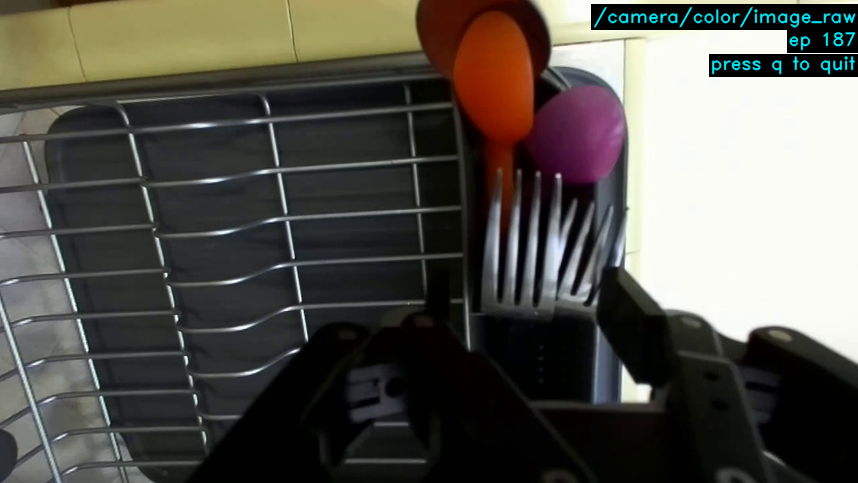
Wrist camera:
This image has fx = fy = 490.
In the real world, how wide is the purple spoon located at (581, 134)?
about 1.2 inches
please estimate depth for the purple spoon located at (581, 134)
about 6.6 inches
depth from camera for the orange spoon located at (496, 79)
about 6.4 inches
